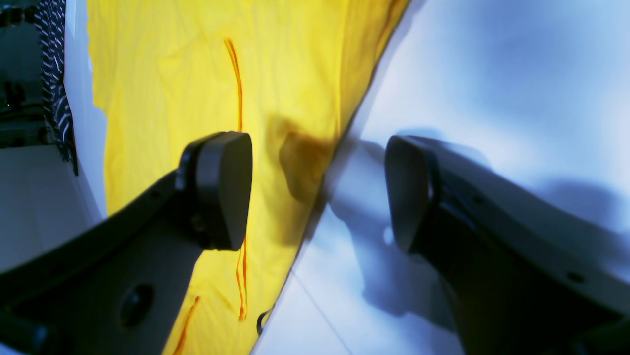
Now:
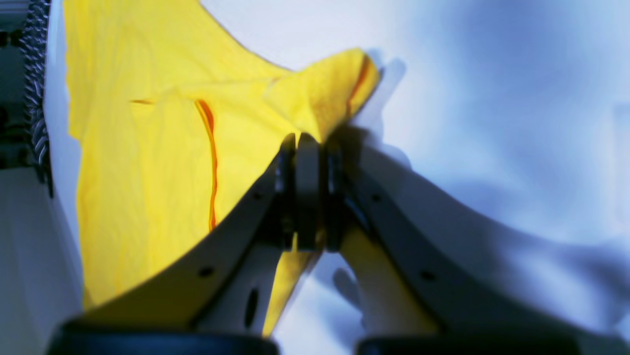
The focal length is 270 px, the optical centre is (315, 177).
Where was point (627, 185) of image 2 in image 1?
out of view
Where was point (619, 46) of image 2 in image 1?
out of view
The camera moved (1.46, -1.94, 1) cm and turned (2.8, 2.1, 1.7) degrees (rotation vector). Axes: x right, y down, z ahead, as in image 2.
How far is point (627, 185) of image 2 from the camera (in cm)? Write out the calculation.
Match in image 1: out of view, so can't triangulate
Depth by eye ~ 6.6 cm
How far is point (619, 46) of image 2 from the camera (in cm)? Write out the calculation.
Match in image 1: out of view, so can't triangulate
Depth by eye ~ 6.5 cm
